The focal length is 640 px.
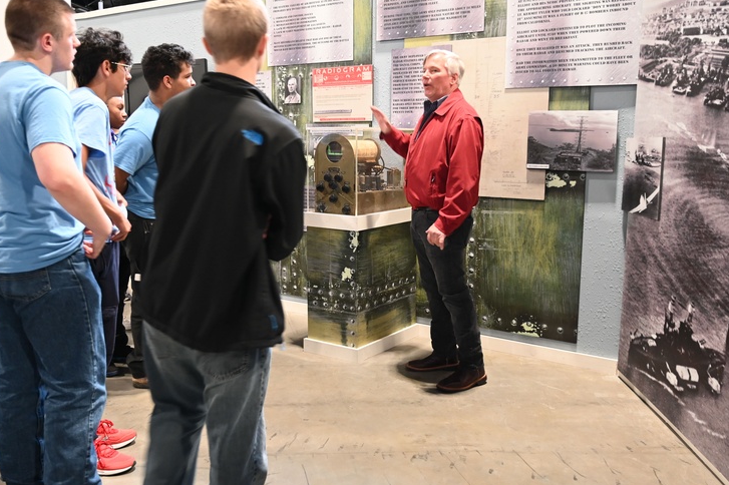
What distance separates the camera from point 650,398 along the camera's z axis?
3331mm

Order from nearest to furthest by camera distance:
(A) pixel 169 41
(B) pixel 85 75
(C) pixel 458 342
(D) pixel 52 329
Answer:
1. (D) pixel 52 329
2. (B) pixel 85 75
3. (C) pixel 458 342
4. (A) pixel 169 41

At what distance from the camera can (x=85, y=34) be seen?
2701 millimetres

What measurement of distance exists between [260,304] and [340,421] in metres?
1.81

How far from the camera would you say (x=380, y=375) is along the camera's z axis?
3794 mm

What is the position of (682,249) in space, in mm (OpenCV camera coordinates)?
(1451, 30, 2945)

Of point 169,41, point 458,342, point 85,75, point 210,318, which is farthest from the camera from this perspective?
point 169,41

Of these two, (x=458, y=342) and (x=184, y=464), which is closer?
(x=184, y=464)

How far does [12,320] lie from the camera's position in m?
1.96

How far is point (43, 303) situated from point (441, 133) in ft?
7.03

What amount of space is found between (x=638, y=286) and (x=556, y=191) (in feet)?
2.57

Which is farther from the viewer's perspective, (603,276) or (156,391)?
(603,276)

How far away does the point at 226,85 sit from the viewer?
151 cm

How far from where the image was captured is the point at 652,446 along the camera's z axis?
2.92m

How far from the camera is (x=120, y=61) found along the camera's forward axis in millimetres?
2751

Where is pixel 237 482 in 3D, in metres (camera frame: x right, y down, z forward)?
(-0.31, 0.59, 1.58)

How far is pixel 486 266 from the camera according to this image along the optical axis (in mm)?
4214

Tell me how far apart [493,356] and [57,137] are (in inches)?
122

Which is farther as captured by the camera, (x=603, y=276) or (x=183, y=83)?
(x=603, y=276)

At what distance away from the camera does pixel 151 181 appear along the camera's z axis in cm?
324

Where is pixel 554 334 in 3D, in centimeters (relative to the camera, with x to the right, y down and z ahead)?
(118, 57, 403)

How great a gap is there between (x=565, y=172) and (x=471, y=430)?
5.56ft

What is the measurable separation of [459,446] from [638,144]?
1.82 m
